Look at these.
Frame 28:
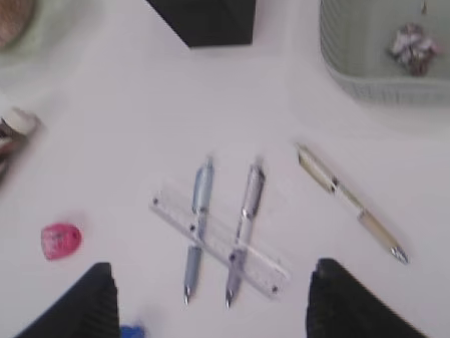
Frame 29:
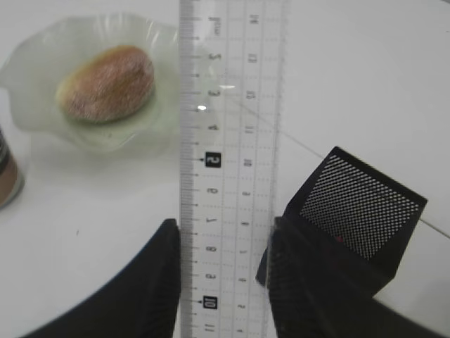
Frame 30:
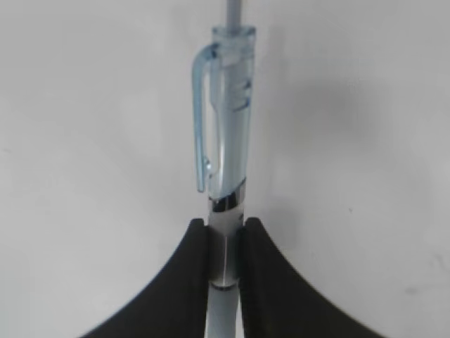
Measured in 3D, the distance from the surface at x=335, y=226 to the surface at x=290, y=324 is 11.0 cm.
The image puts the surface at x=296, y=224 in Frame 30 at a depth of 16.6 cm.
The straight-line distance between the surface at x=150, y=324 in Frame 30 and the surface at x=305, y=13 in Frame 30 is 11.9 cm.
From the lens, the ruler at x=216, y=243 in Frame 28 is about 47.7 cm away.
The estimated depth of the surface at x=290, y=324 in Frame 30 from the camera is 6.2 cm.
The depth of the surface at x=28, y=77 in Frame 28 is 60.1 cm.
